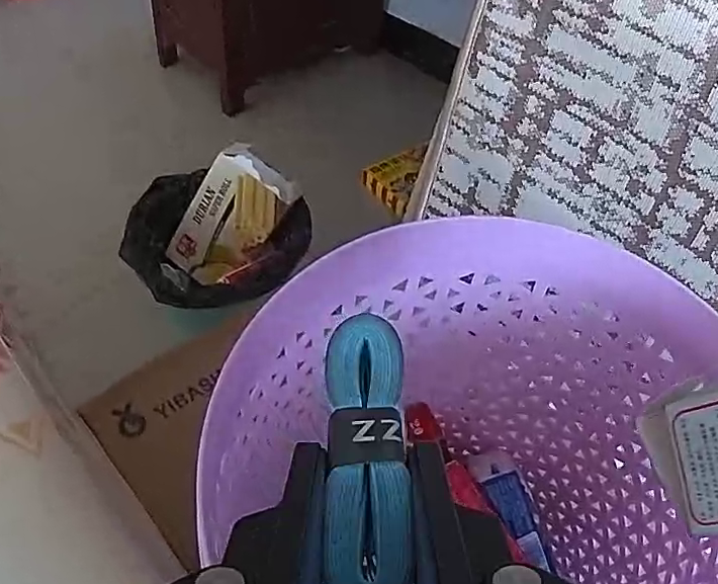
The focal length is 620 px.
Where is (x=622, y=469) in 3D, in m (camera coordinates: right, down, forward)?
(0.128, 0.086, 0.274)

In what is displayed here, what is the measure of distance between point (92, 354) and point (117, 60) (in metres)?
1.04

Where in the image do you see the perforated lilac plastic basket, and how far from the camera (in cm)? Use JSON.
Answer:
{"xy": [585, 335], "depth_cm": 26.0}

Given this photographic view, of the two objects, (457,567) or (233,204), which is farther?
(233,204)

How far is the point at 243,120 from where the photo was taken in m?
1.51

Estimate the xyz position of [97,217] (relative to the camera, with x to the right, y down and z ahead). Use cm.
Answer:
(-58.0, -16.7, 129.1)

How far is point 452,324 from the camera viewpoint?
271 mm

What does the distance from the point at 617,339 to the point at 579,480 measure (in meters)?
0.09

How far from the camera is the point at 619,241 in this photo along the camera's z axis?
43.2 cm

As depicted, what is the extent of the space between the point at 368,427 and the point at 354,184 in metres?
1.30

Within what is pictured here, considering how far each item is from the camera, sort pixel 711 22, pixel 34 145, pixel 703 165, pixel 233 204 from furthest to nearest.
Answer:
pixel 34 145
pixel 233 204
pixel 703 165
pixel 711 22

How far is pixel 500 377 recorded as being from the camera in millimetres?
294

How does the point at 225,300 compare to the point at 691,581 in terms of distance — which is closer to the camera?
the point at 691,581

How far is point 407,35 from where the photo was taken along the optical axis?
1.66 metres

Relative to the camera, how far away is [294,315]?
0.21m

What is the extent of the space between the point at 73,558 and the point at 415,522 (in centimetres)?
12.1

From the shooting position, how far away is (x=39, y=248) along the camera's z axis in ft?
4.04

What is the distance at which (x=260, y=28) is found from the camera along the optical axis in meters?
1.40
